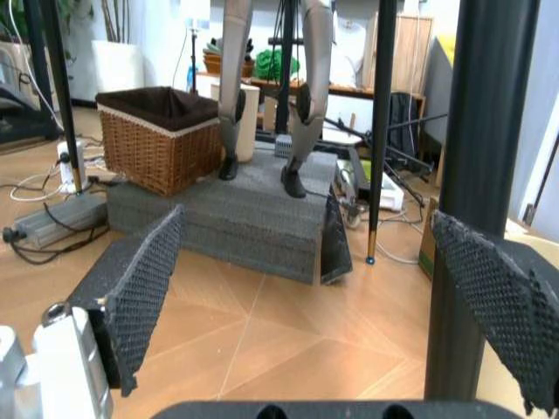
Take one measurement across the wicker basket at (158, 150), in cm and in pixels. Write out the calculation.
Real size: about 43.3 cm
Opposite edges: (104, 141), (219, 161)
Size in pixels = sqrt((219 - 104)^2 + (161 - 141)^2) = 117 px
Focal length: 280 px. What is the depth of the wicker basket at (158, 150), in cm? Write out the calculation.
Distance = focal length * real size / size in pixels = 280 * 43.3 / 117 = 103.6 cm
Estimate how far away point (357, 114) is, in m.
2.132
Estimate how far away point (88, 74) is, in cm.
276.4
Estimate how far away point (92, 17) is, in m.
2.620
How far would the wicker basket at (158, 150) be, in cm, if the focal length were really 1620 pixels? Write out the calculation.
Distance = focal length * real size / size in pixels = 1620 * 43.3 / 117 = 599.5 cm
